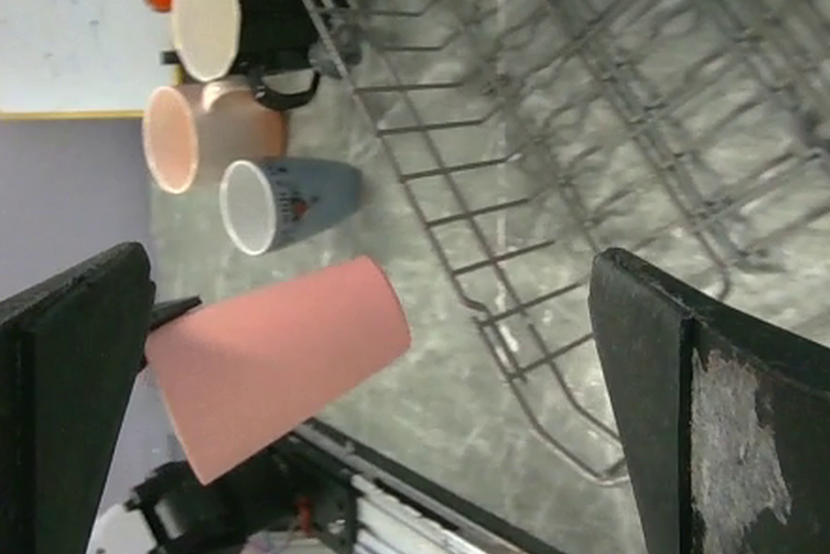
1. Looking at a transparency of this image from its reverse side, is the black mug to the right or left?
right
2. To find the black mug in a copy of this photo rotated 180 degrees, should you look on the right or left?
right
